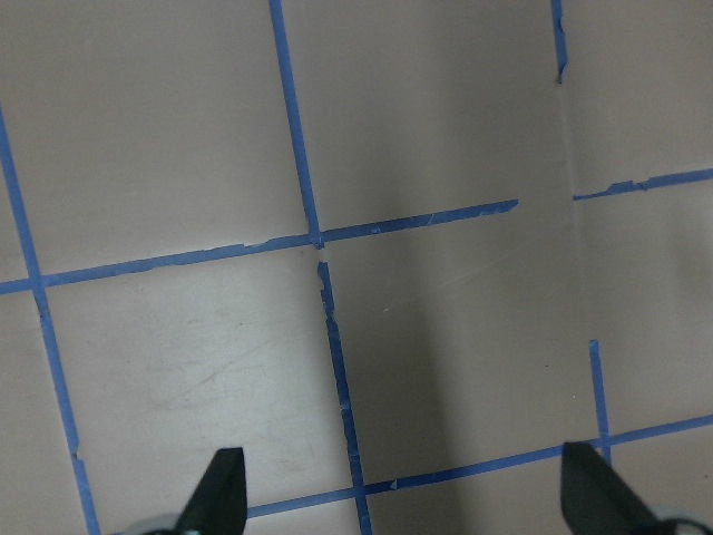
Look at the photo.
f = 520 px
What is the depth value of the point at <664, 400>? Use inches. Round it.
The point at <664, 400> sits about 20 in away.
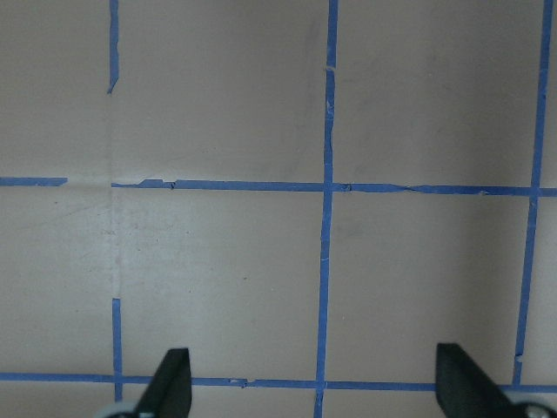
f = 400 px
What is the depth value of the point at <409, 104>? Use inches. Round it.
The point at <409, 104> sits about 18 in away.
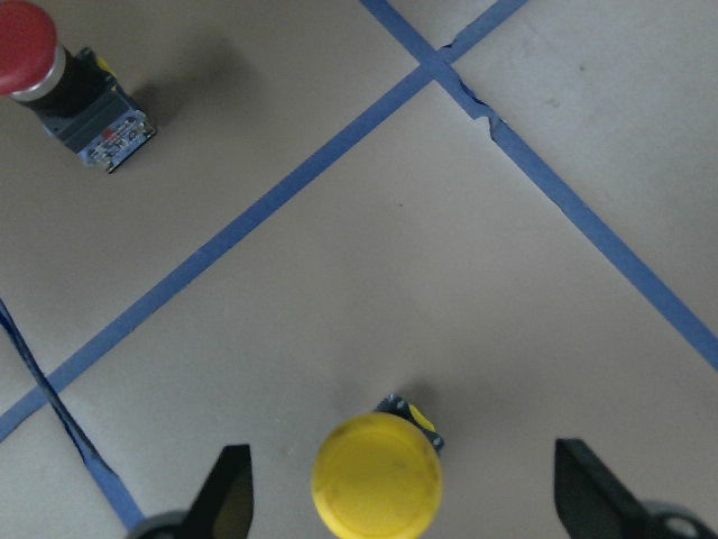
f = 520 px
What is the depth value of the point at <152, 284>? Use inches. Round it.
The point at <152, 284> sits about 10 in away.
